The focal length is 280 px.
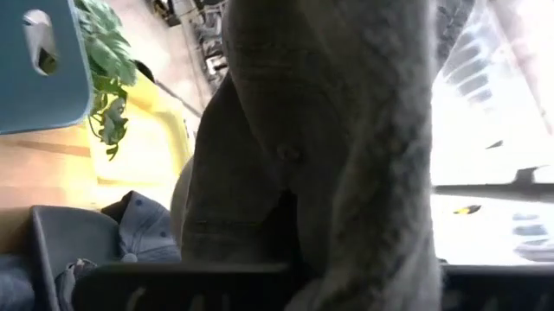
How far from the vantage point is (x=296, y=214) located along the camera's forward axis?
0.08 metres

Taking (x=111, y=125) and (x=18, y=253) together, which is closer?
(x=18, y=253)

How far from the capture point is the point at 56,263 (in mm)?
279

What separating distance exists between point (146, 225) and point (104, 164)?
0.424ft

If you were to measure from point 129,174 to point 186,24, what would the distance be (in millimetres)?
5334

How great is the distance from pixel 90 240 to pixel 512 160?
296.5cm

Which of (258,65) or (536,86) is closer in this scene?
(258,65)

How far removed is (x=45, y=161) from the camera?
0.33 metres

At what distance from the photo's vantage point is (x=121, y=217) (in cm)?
37.2

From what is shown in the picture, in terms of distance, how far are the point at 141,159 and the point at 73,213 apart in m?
0.22

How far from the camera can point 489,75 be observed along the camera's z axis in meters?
2.68

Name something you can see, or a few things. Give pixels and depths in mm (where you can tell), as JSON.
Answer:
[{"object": "hat", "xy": [347, 130]}, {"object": "cloth", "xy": [318, 207], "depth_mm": 72}]

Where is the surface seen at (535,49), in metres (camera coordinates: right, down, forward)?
(2.153, -0.915, 2.331)

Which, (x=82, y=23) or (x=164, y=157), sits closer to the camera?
(x=82, y=23)

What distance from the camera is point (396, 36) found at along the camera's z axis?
56 millimetres

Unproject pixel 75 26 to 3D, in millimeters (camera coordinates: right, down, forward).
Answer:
(-180, -117, 245)

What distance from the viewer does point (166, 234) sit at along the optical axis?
425mm

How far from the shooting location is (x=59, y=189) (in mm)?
339
